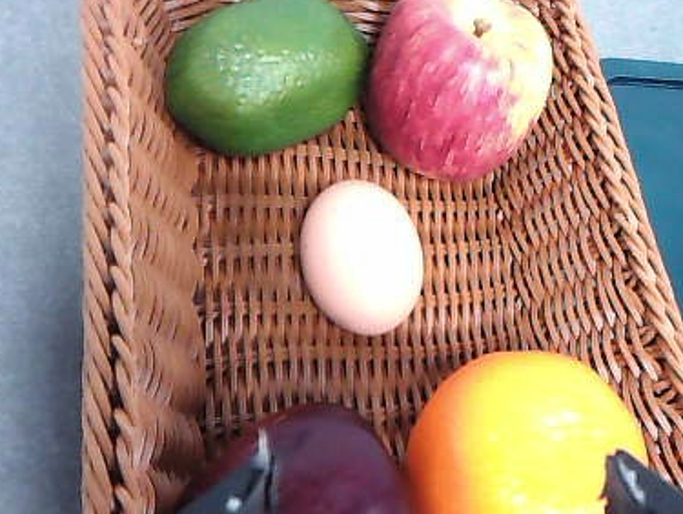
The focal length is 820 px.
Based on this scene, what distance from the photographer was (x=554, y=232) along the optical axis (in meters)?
0.33

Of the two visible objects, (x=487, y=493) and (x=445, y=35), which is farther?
(x=445, y=35)

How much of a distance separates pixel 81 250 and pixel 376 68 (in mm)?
130

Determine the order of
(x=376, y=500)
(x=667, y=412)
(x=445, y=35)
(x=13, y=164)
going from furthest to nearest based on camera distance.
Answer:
(x=13, y=164) → (x=445, y=35) → (x=667, y=412) → (x=376, y=500)

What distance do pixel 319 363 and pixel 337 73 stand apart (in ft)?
0.36

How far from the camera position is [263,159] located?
34.4cm

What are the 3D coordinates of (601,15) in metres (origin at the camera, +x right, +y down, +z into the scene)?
(0.145, -0.135, 0.454)

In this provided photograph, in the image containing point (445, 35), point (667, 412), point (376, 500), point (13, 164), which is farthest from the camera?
point (13, 164)

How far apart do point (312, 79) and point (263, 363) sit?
106 millimetres

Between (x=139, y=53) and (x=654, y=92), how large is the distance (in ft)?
0.88

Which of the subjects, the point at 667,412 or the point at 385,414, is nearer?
the point at 667,412

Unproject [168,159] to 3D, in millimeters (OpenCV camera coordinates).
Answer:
(-61, -35, 309)

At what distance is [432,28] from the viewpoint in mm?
306

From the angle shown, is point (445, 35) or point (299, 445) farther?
point (445, 35)

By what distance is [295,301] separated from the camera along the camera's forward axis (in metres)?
0.32

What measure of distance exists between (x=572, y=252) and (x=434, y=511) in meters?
0.12

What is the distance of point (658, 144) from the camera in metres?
0.41

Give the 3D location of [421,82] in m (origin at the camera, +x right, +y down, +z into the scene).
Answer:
(0.030, -0.064, 0.307)

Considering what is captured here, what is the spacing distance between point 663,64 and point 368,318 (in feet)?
0.83

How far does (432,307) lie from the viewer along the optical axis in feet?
1.08

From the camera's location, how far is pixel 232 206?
330mm

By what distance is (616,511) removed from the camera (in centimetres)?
11.1

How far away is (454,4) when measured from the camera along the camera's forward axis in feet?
1.03
